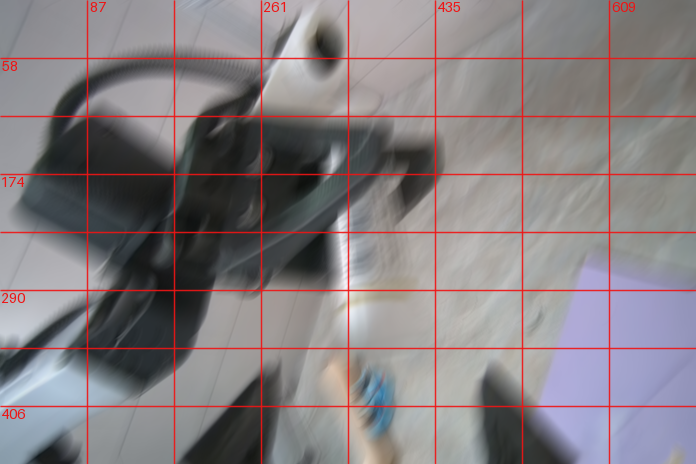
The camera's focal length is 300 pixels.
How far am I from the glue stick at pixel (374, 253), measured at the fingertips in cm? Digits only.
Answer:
4.0
